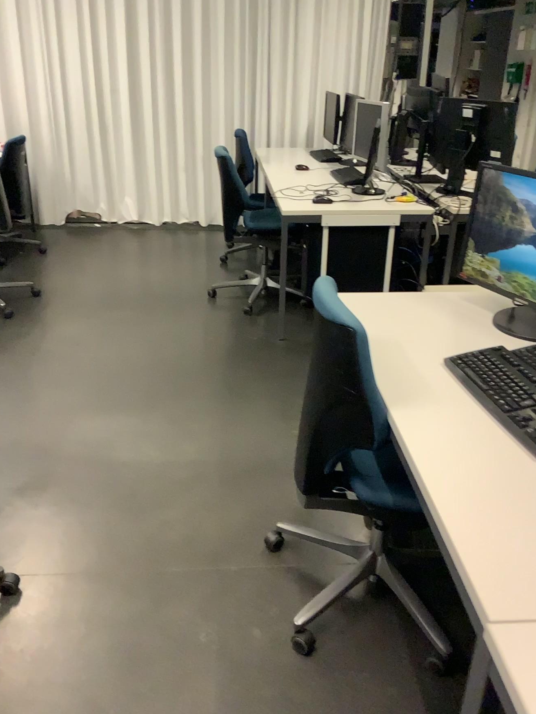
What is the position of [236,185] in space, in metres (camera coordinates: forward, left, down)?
(3.91, 0.19, -1.04)

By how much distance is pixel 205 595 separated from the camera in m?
1.94

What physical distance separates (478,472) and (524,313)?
82cm

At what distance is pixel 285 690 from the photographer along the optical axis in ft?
5.43

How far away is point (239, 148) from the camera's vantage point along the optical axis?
3977 mm

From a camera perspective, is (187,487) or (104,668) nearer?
(104,668)

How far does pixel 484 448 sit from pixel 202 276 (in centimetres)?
347

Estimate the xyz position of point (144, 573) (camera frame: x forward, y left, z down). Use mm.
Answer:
(2007, 379, 665)

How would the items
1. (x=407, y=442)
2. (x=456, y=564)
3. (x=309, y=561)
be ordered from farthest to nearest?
(x=309, y=561)
(x=407, y=442)
(x=456, y=564)

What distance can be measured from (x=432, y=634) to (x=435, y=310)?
0.94m

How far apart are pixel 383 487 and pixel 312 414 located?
0.26 m

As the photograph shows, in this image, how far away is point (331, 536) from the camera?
2.11 m

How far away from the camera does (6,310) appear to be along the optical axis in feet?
12.9

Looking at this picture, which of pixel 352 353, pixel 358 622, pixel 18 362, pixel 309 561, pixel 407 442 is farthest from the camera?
pixel 18 362

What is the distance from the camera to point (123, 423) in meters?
2.80

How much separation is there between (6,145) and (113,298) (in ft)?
3.60

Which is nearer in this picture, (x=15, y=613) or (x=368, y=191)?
(x=15, y=613)

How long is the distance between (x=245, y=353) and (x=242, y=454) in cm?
96

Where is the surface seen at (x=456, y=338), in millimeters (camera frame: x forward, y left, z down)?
(1852, -535, -54)

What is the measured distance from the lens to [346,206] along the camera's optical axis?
3.46 m

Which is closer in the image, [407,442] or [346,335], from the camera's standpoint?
[407,442]

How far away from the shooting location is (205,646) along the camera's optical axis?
1766mm

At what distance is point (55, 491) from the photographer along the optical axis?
236cm
